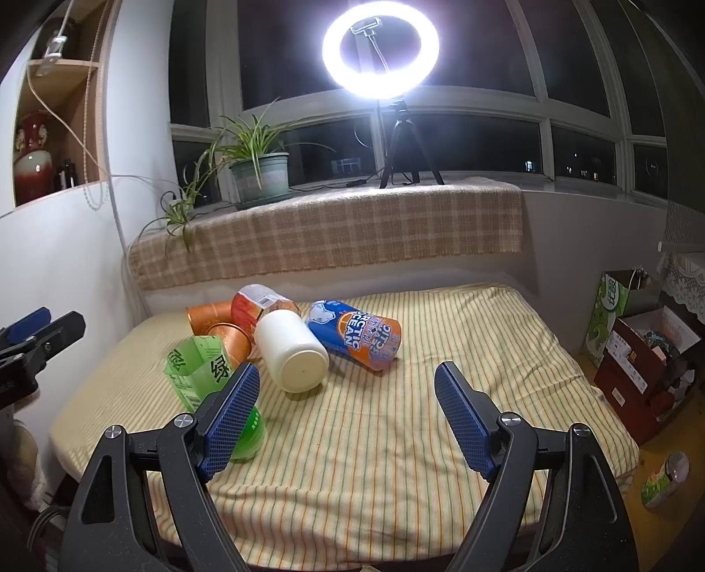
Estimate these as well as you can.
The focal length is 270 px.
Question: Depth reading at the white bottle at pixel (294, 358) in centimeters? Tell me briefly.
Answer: Depth: 27.9 cm.

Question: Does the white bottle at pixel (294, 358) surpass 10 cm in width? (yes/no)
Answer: no

